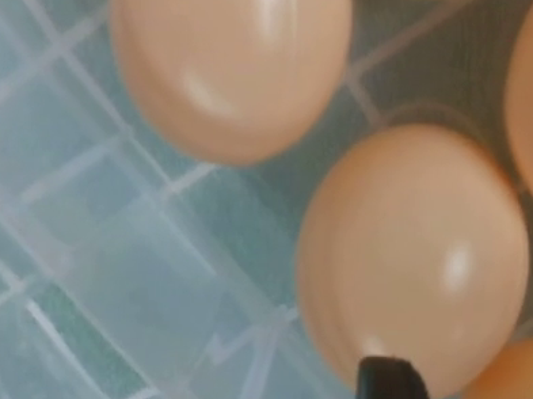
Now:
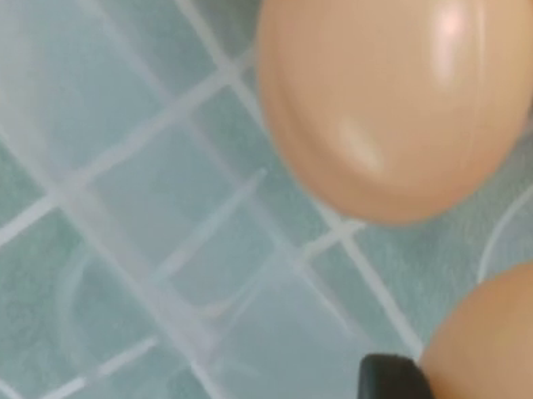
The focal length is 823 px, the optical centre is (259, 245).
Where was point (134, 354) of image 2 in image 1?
out of view
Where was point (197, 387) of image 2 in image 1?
[46, 343]
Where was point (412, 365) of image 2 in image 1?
on the gripper
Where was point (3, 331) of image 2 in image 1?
out of view
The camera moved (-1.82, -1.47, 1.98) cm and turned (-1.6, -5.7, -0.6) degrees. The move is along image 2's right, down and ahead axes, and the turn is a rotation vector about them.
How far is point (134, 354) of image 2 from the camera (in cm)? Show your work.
Same point in image 1: out of view, so can't triangulate
Estimated depth ≈ 19.1 cm
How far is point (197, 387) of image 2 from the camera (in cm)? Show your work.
Same point in image 1: (46, 343)
Lens distortion: small
Corrected for the turn = (46, 343) rotated by (1.6, 5.7, 0.6) degrees = (131, 316)
Parallax in y = 316 - 387 = -71 px
Pixels from centre = 316 - 245 = 71 px
Depth = (focal length * move down - pixels from centre * move ahead) / parallax = (823 * (-1.47) - 71 * 1.98) / (-71) = (-1209.81 - 140.58) / (-71) = -1350.39 / (-71) = 19.0 cm
